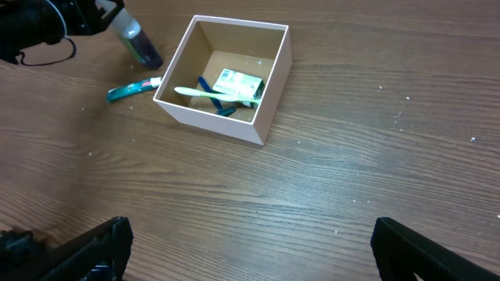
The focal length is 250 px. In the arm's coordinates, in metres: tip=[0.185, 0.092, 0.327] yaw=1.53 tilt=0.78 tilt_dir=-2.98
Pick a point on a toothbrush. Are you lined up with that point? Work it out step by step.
Toothbrush: at (184, 90)
Going straight down, the gripper lands at: (290, 229)
Error right in the image ≈ -0.180 m
Error up in the image ≈ 0.241 m
Image right, in the arm's axes = (cos(yaw), sin(yaw)) = (cos(1.53), sin(1.53)) = (0.041, 0.999)
Image up, in the arm's axes = (-sin(yaw), cos(yaw)) = (-0.999, 0.041)
Move = error right × image right + error up × image up = -0.180 × (0.041, 0.999) + 0.241 × (-0.999, 0.041) = (-0.248, -0.170) m
New position = tip + move = (0.185, 0.092) + (-0.248, -0.170) = (-0.063, -0.078) m
Length of the move = √((-0.248)² + (-0.170)²) = 0.301 m
Lined up (within 0.02 m)? 0.301 ≥ 0.02, so no
